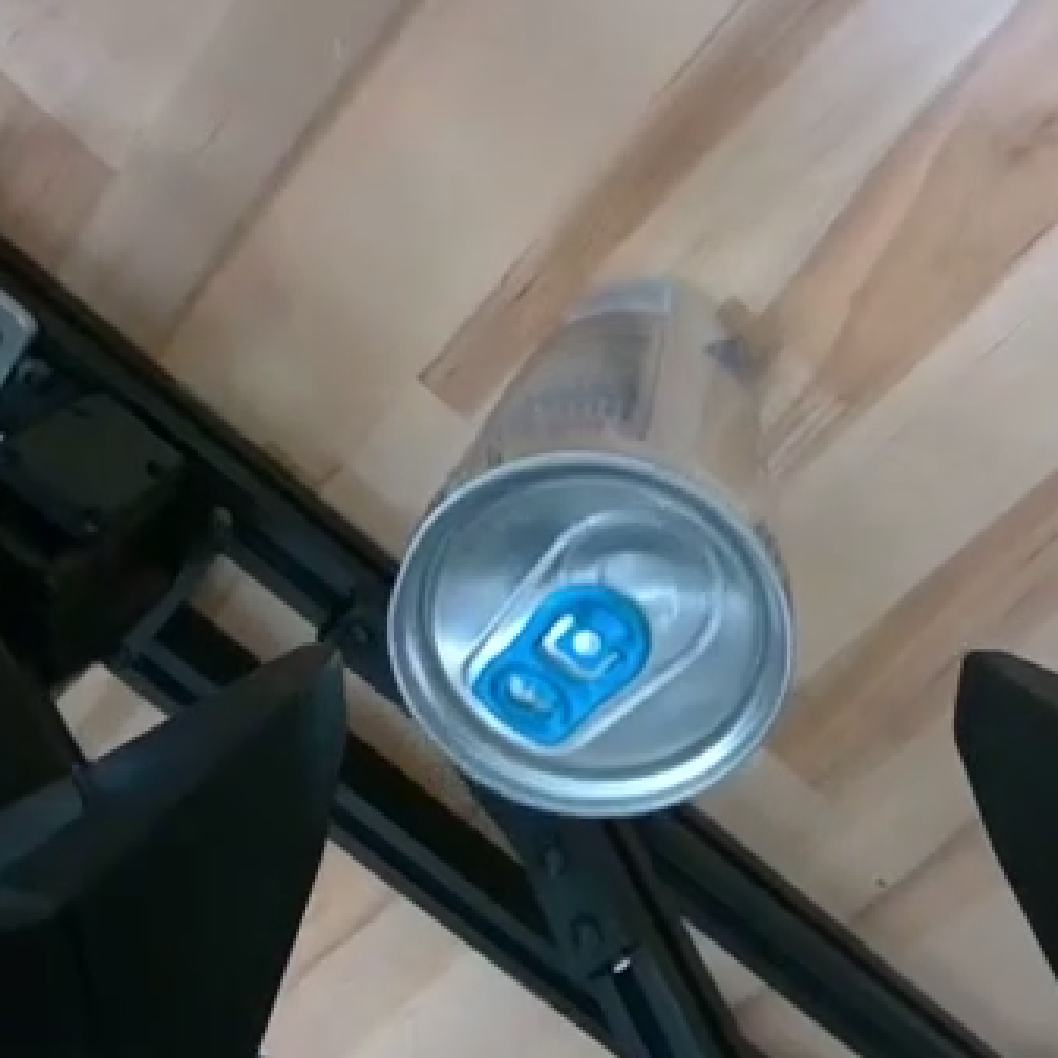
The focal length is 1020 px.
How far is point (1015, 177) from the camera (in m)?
0.225
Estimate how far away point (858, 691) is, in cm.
28.0
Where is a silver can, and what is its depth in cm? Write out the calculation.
Pixel: (590, 602)
Edge pixels: (396, 589), (762, 526)
Span in the image = sqrt((762 - 396)**2 + (589 - 526)**2) = 371 px
Real span ~ 4.6 cm
Depth = focal length * real span / span in the image = 1020 * 4.6 / 371 = 12.6 cm
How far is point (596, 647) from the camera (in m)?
0.130
